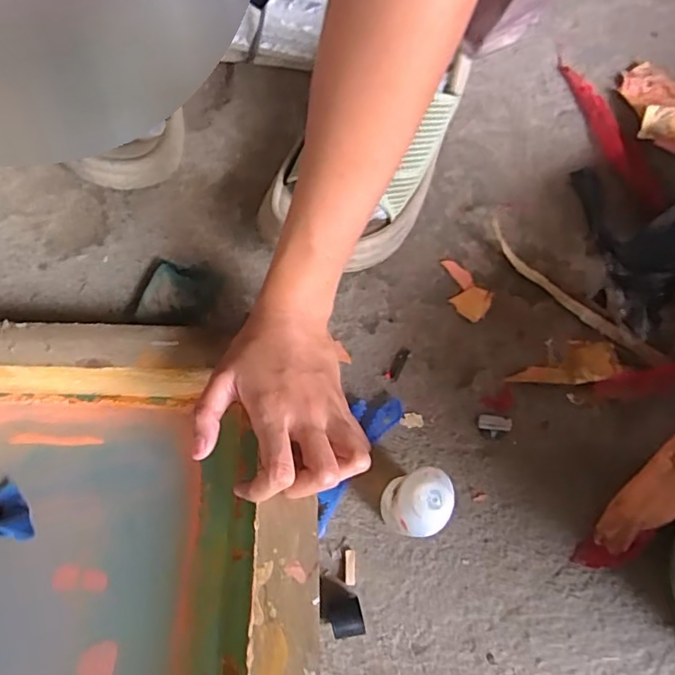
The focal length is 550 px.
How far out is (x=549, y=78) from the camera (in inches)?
19.86

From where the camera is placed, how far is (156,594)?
307 mm

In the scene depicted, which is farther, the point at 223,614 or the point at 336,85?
the point at 223,614

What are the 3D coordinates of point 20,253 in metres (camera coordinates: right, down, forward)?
(-0.248, -0.065, 0.419)

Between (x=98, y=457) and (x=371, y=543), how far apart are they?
19.8 cm

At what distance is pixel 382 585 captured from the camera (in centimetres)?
37.0

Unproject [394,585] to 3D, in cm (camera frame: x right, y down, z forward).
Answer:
(3.9, 17.2, 37.1)

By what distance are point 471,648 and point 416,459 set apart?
13.1 cm

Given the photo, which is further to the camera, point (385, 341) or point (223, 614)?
point (385, 341)

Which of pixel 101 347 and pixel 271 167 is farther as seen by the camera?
pixel 271 167

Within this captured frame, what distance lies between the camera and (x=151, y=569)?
315 millimetres

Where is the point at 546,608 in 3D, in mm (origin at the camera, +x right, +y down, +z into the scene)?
(141, 184, 372)

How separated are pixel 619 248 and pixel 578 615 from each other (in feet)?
0.844

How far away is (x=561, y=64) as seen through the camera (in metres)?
0.506

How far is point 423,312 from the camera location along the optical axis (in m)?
0.434

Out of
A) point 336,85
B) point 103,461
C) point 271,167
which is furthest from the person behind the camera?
point 271,167

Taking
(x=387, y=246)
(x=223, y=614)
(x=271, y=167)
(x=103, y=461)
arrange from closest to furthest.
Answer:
1. (x=223, y=614)
2. (x=103, y=461)
3. (x=387, y=246)
4. (x=271, y=167)

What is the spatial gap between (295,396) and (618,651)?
279mm

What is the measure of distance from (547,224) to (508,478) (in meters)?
0.204

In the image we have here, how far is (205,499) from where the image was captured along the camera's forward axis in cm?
34.3

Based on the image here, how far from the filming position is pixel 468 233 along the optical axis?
0.458 metres

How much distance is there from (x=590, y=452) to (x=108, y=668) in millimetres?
346

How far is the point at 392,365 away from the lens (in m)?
0.418
